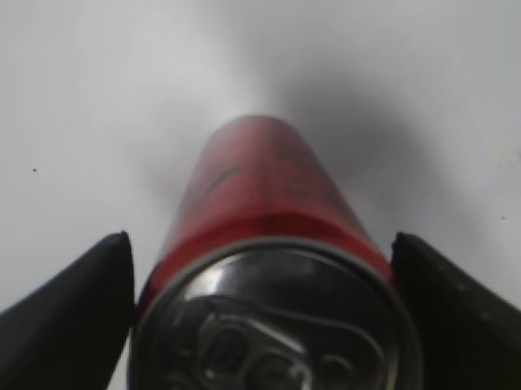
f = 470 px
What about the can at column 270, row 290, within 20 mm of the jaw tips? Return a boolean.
False
